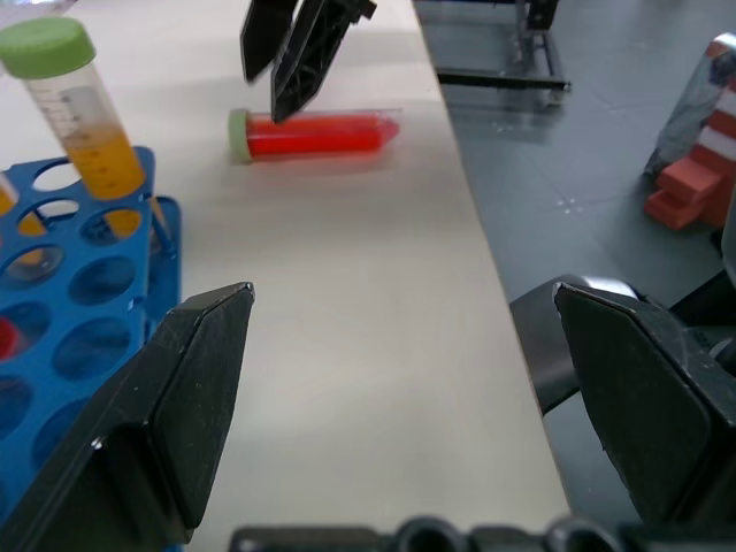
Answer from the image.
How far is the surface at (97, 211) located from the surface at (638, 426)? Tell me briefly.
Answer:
distance from the surface at (97, 211) to the surface at (638, 426) is roughly 23.8 cm
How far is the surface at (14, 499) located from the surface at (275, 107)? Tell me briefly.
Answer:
distance from the surface at (14, 499) to the surface at (275, 107) is roughly 21.9 cm
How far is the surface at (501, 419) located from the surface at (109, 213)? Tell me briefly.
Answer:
distance from the surface at (501, 419) to the surface at (109, 213) is roughly 20.9 cm
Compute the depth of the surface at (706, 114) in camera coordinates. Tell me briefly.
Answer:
The estimated depth of the surface at (706, 114) from the camera is 116.7 cm.
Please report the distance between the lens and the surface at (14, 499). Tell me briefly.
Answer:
From the viewpoint of this photo, the surface at (14, 499) is 13.4 cm away.
